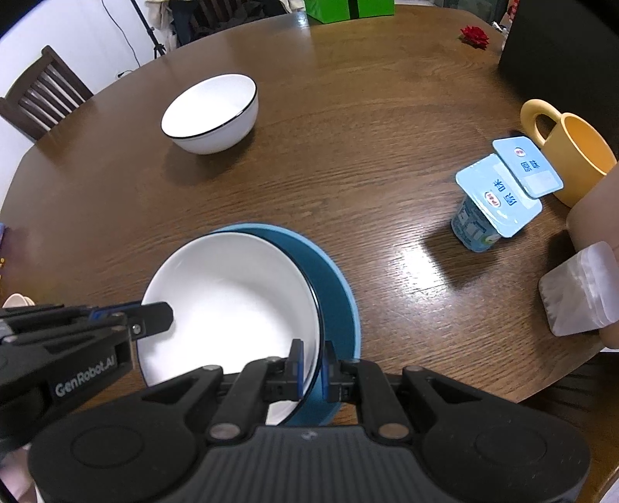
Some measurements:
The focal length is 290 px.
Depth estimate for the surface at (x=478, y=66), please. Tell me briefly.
The surface at (x=478, y=66) sits about 33 centimeters away.
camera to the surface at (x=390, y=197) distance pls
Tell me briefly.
Around 27 centimeters.
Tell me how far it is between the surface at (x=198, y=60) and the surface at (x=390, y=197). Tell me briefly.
They're about 50 centimeters apart.
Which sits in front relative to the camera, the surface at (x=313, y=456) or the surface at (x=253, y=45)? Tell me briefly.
Going with the surface at (x=313, y=456).
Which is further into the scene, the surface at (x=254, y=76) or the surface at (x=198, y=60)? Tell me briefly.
The surface at (x=198, y=60) is more distant.
